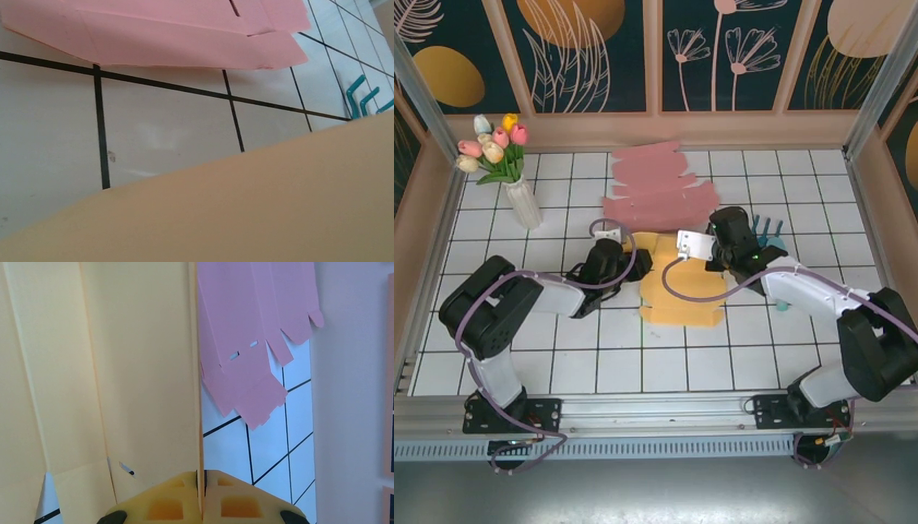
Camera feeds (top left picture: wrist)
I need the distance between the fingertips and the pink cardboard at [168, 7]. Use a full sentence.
Measured at the fingertips, my distance to the pink cardboard at [168, 7] is 15cm.

